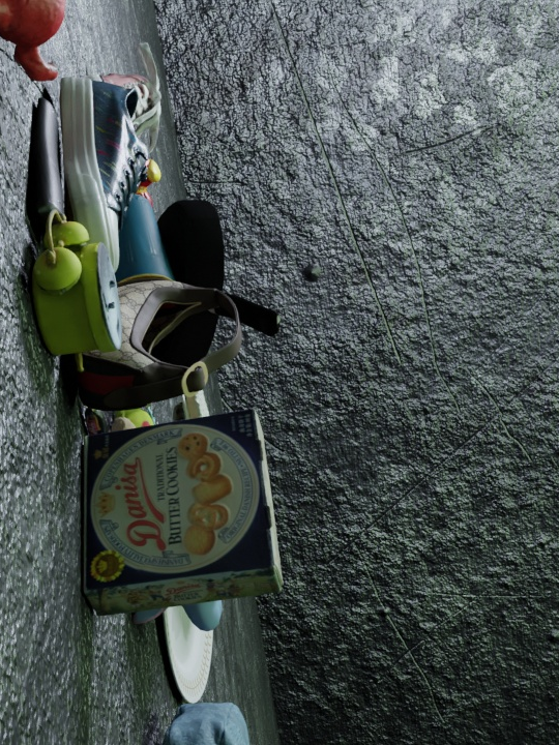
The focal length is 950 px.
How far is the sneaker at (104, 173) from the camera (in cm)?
83.0
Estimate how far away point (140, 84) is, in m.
1.04
